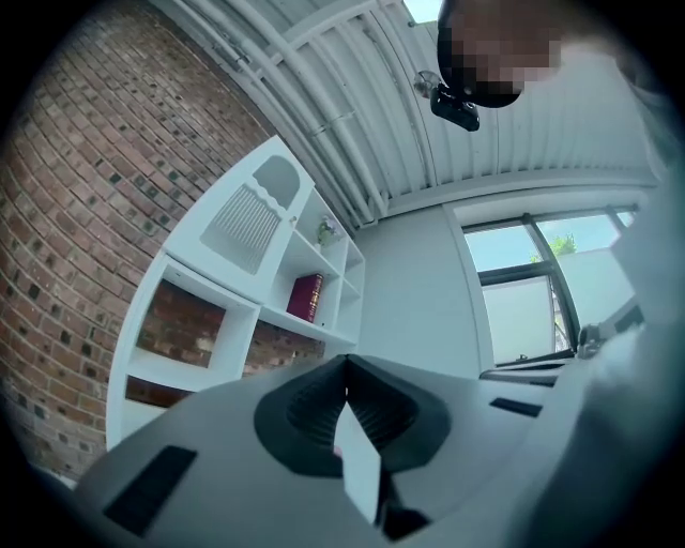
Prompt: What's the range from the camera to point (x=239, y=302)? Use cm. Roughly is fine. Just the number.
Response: 39

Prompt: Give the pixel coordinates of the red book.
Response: (x=306, y=298)

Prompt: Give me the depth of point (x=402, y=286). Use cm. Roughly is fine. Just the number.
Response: 130

